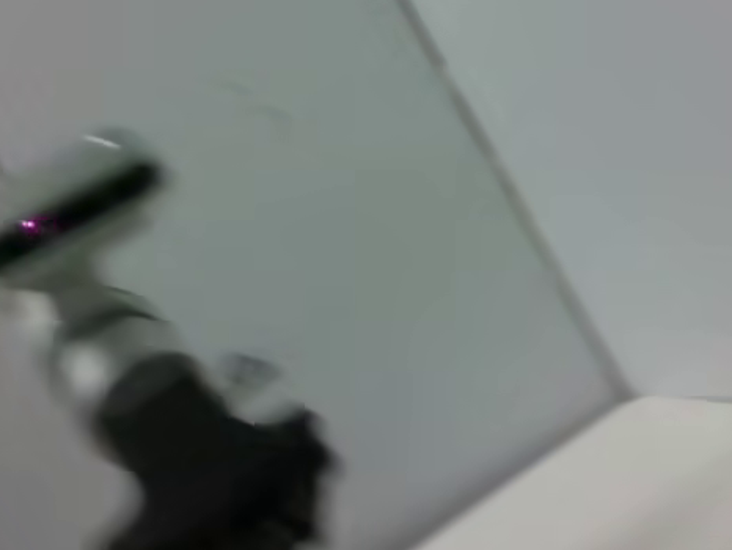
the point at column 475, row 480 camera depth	0.88 m
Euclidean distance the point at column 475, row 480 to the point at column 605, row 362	0.18 m
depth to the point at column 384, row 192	0.86 m
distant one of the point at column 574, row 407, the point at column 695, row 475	the point at column 574, row 407
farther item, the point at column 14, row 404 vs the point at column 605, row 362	the point at column 605, row 362
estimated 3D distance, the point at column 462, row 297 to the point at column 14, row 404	0.40 m
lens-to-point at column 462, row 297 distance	0.88 m
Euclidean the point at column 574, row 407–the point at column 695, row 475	0.17 m
